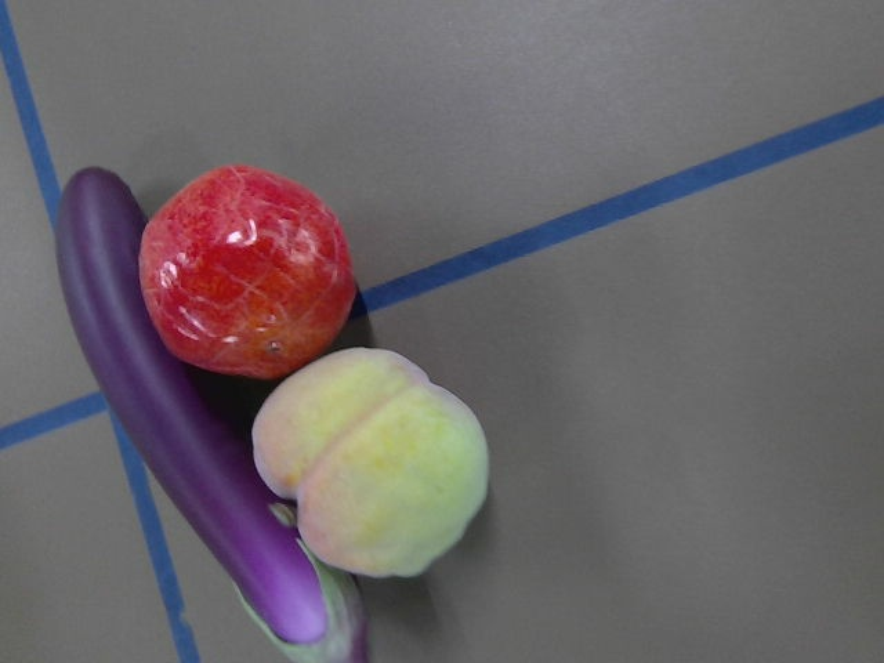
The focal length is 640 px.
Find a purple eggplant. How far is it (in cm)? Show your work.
Location: (183, 417)
Opposite edges: (145, 459), (247, 401)
Span in the image = √((247 - 145)² + (459 - 401)²) = 117 px
Actual span ≈ 4.6 cm
Distance = focal length × actual span / span in the image = 640 × 4.6 / 117 = 25.2 cm
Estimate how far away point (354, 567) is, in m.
0.21
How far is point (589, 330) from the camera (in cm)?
25.9
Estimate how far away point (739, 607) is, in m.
0.24
